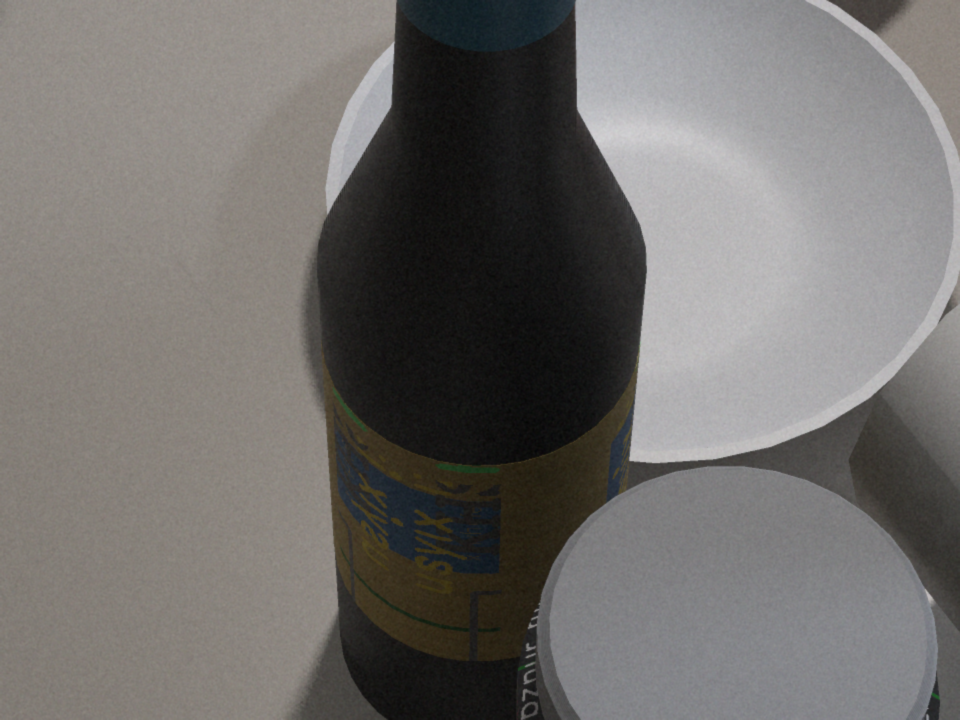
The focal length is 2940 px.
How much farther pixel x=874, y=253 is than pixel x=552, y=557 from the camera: 120mm.
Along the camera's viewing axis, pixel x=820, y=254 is 699mm out.
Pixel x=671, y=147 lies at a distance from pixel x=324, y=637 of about 157mm.
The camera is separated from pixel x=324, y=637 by 647mm.
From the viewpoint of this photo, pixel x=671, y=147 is 719mm away.
